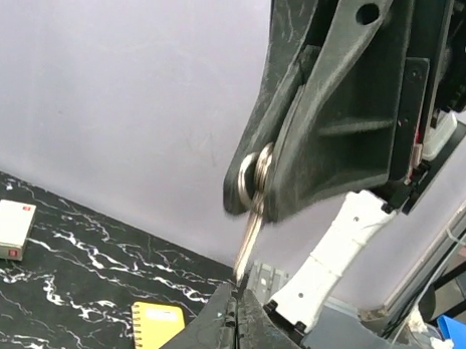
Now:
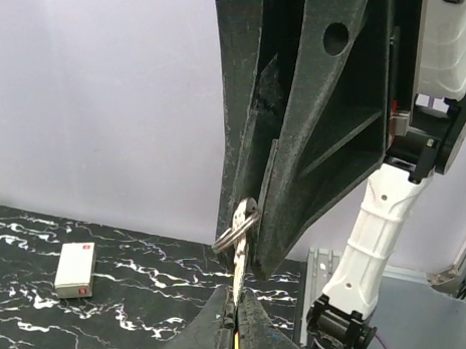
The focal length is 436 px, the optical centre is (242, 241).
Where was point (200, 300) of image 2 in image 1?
[136, 289]
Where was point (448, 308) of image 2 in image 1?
[372, 345]
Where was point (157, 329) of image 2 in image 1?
[85, 309]
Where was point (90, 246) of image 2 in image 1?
[31, 208]
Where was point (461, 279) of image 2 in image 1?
[388, 320]
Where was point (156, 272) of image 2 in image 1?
[95, 251]
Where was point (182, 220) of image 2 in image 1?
[133, 205]
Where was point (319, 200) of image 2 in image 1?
moved
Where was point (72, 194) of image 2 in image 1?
[22, 151]
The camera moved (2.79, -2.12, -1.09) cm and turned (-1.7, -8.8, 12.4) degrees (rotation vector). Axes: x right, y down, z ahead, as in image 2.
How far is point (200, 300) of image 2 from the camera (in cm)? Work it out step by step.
Match in image 1: (136, 289)
Lens distortion: small
Without the rotation = (136, 289) rotated by (1.7, 8.8, -12.4) degrees = (216, 289)
Parallax in x = 216 - 200 = 16 px
Pixels from centre = 216 - 242 = -26 px
Depth = (focal length * move right - pixels from centre * move ahead) / parallax = (436 * 2.79 - (-26) * (-1.09)) / 16 = (1216.44 - 28.34) / 16 = 1188.1 / 16 = 74.3 cm
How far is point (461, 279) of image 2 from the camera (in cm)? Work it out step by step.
Match in image 1: (388, 320)
Lens distortion: small
Without the rotation = (388, 320) rotated by (1.7, 8.8, -12.4) degrees = (479, 269)
Parallax in x = 479 - 461 = 18 px
Pixels from centre = 479 - 242 = 237 px
Depth = (focal length * move right - pixels from centre * move ahead) / parallax = (436 * 2.79 - 237 * (-1.09)) / 18 = (1216.44 - (-258.33)) / 18 = 1474.77 / 18 = 81.9 cm
